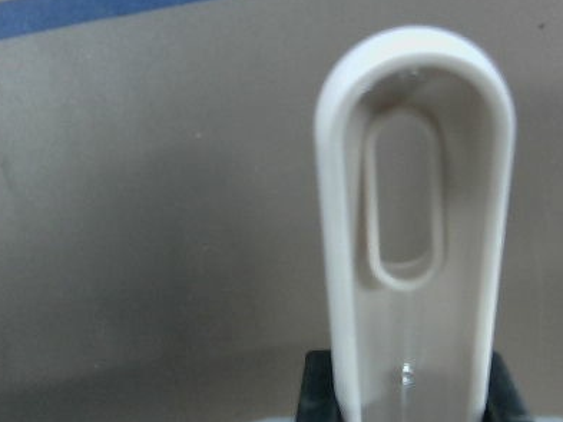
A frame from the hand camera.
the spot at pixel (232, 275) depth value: 20.6 cm.
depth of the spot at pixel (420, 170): 19.1 cm.
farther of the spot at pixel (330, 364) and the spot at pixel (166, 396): The spot at pixel (166, 396).
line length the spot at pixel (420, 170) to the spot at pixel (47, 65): 10.9 cm.
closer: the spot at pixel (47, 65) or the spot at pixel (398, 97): The spot at pixel (398, 97).
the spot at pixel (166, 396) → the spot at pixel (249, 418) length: 2.7 cm.
